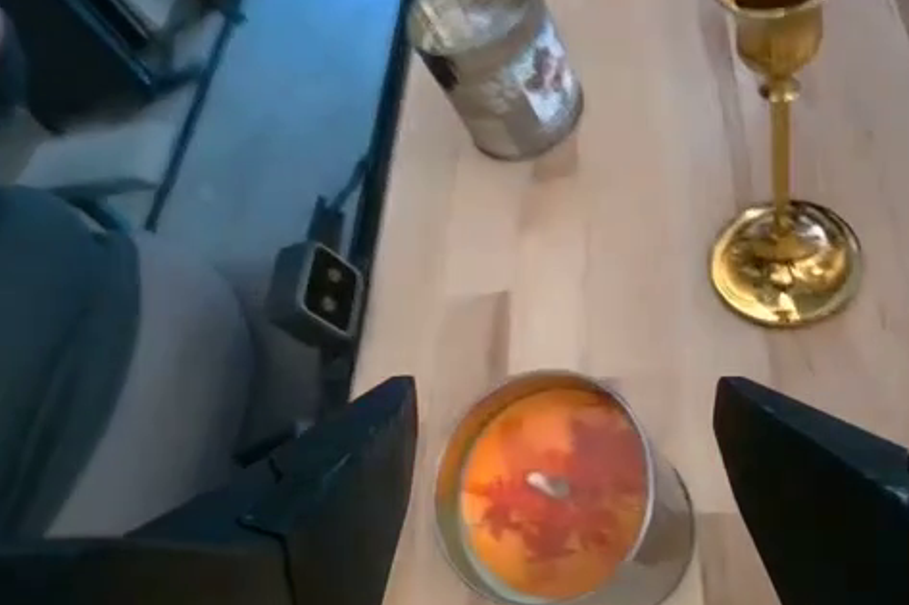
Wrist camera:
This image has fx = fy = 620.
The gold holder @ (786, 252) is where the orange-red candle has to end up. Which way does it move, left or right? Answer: right
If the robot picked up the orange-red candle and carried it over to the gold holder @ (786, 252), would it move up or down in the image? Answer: up
